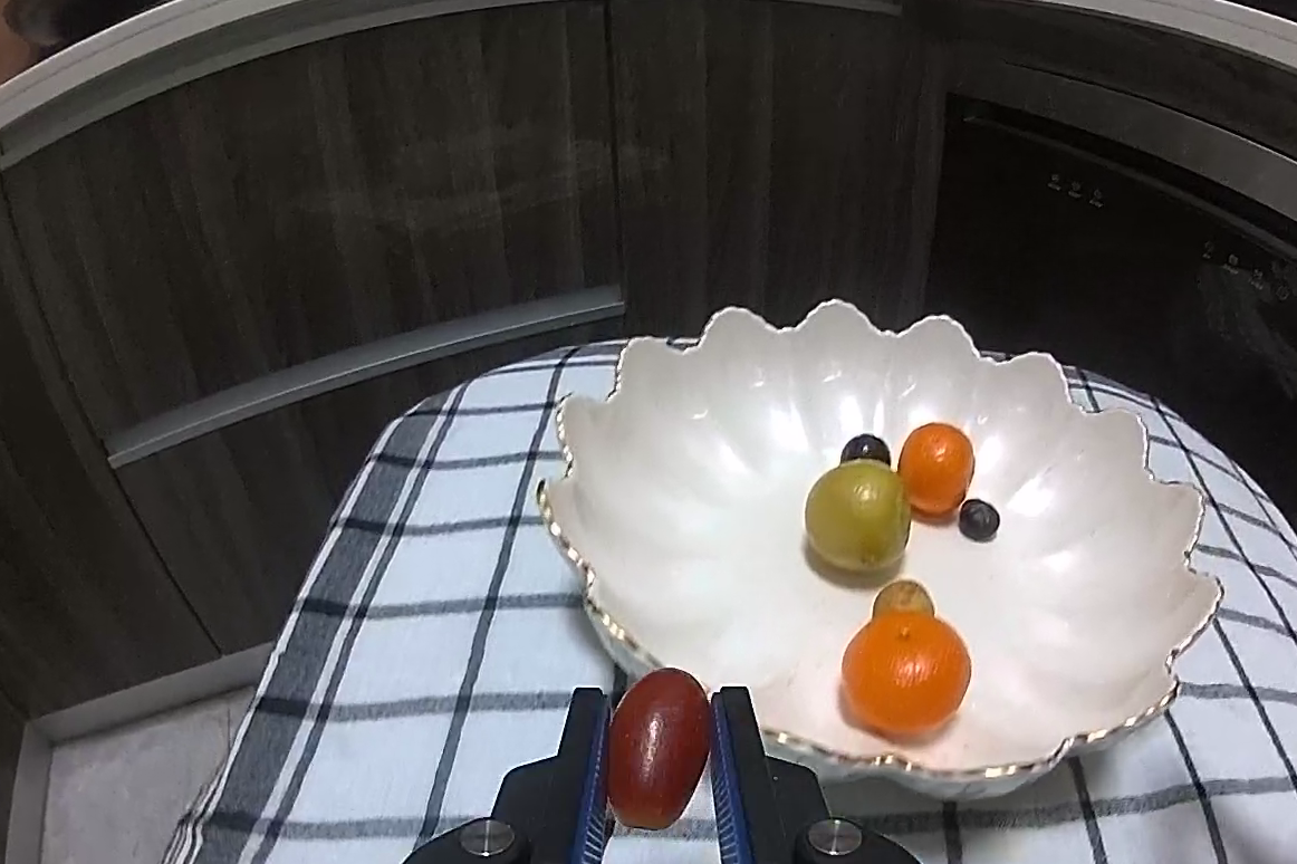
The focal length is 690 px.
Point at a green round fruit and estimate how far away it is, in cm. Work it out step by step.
Position in the image: (855, 517)
Edge pixels: (854, 577), (860, 459)
Span in the image = sqrt((860 - 854)^2 + (577 - 459)^2) = 118 px
Actual span: about 5.0 cm
Depth = focal length * actual span / span in the image = 690 * 5.0 / 118 = 29.2 cm
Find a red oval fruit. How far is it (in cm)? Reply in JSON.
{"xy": [657, 764], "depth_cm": 10.5}
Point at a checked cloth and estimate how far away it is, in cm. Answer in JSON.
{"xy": [397, 622], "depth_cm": 28.7}
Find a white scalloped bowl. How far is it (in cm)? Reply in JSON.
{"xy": [1089, 456], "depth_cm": 30.0}
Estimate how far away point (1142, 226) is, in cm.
48.4
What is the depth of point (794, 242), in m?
0.747
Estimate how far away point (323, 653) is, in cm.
27.1
